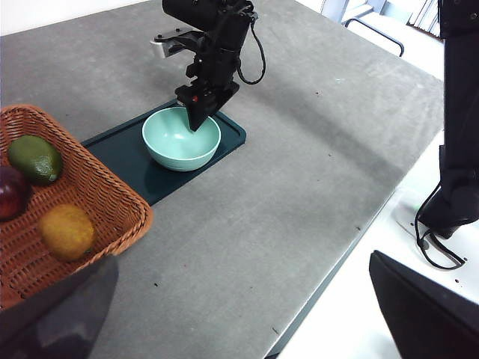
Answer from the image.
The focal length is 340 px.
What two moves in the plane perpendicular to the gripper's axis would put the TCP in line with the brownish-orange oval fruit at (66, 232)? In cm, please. left: 20.7, then down: 12.4
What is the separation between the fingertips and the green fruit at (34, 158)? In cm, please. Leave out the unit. 42.7
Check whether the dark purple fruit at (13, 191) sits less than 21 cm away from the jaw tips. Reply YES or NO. NO
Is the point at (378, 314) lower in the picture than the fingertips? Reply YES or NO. YES
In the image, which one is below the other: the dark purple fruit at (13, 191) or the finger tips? the finger tips
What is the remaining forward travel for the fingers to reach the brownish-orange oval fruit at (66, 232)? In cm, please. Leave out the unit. 24.2
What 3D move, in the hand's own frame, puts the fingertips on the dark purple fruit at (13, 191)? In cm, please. left: 28.1, then down: 8.7, then forward: 27.6
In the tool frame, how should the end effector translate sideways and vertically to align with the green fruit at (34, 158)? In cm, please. left: 27.5, then down: 5.9
